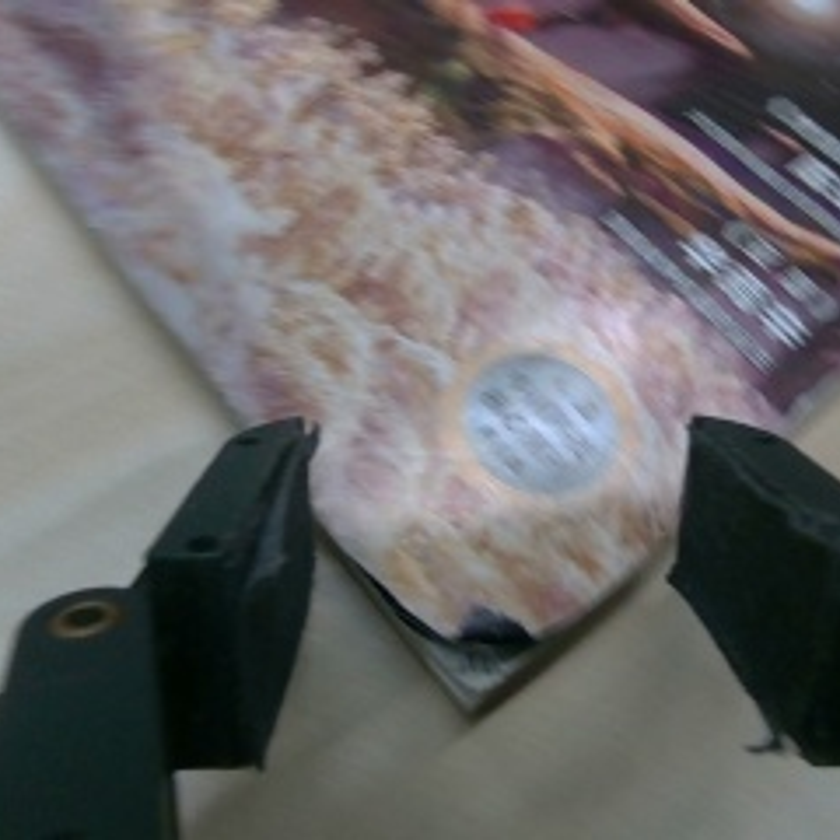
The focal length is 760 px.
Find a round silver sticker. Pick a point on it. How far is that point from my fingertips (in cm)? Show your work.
Where the fingertips would meet: at (502, 470), depth ≈ 11.4 cm
Round silver sticker: at (537, 411), depth ≈ 10.7 cm
Ahead = object depth - fingertip depth = 10.7 - 11.4 = -0.7 cm
Right of the fingertips ≈ 0.4 cm
Down from the fingertips ≈ -0.9 cm
Total distance = √(ahead² + right² + down²) = √((-0.7)² + 0.4² + (-0.9)²) = 1.2 cm
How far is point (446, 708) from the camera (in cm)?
10.4
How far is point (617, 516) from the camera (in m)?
0.103
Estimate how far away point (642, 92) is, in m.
0.149
